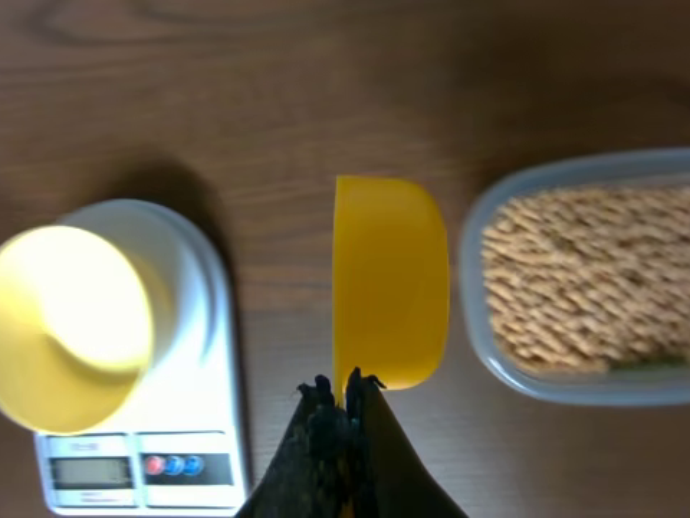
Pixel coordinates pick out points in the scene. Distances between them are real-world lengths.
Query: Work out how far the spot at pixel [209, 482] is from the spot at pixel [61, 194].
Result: 243mm
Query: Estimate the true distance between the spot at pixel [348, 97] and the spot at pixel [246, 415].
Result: 234mm
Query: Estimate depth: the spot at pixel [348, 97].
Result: 324mm
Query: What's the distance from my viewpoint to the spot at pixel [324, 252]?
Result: 324mm
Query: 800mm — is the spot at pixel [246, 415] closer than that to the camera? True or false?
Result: true
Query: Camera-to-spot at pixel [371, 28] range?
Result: 323mm
